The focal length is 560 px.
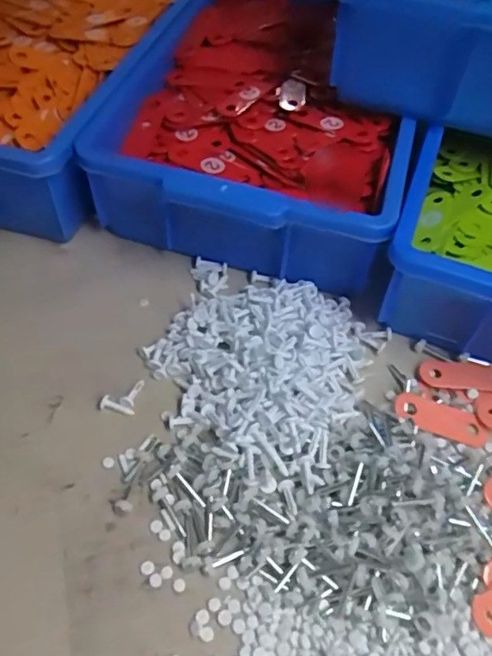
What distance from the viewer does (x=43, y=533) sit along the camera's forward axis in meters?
0.35

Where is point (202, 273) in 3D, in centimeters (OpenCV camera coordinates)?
(-3.6, -4.5, 46.6)

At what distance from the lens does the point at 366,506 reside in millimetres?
345

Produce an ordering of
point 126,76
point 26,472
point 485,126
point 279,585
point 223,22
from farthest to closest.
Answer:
point 223,22
point 126,76
point 485,126
point 26,472
point 279,585

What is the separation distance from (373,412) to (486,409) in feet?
0.27

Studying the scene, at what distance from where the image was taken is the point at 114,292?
460 millimetres

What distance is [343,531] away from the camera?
0.34 metres

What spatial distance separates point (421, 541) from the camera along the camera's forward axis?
0.34 m

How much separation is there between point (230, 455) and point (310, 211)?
17.1cm

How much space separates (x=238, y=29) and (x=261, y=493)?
42.6 centimetres

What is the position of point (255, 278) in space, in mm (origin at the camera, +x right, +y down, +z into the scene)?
(8, -42, 468)

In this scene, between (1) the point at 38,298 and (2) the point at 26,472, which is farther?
(1) the point at 38,298

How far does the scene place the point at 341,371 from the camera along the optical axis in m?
0.41

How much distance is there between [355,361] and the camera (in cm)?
42.0

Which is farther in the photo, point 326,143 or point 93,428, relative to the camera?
point 326,143

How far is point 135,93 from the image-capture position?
1.555 ft

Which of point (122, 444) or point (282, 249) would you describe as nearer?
point (122, 444)

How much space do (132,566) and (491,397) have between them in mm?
269

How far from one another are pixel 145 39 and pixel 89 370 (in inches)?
11.83

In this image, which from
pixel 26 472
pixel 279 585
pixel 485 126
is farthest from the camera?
pixel 485 126

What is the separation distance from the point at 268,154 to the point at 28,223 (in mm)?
207

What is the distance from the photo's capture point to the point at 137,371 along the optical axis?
1.365 ft

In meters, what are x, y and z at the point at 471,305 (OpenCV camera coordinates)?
(0.151, -0.015, 0.374)
